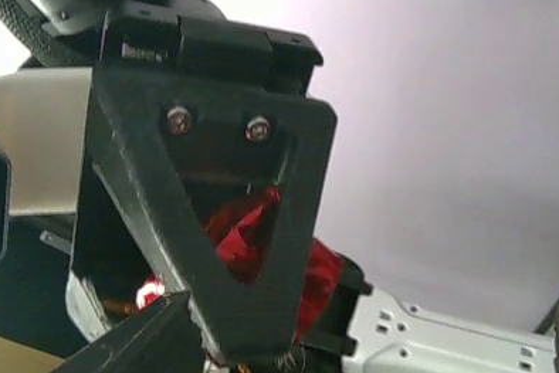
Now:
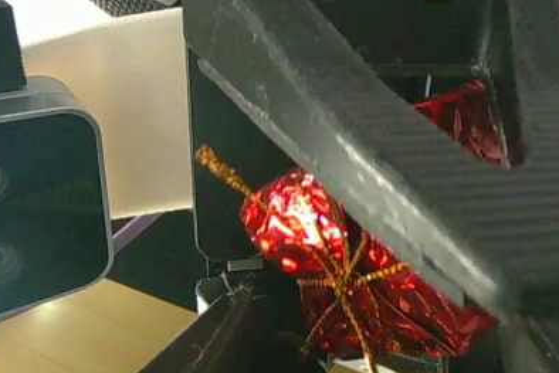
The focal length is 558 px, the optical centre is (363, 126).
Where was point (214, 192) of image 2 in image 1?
moved
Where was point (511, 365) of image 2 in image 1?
on the gripper
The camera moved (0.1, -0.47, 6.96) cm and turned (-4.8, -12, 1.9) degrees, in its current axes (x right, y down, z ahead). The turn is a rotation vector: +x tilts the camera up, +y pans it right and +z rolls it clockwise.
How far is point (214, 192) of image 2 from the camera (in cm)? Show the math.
In image 1: it moved, so can't triangulate
Depth by eye ≈ 11.9 cm
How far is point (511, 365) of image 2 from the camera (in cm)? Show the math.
In image 1: it moves with the camera, so can't triangulate
Depth by eye ≈ 8.6 cm
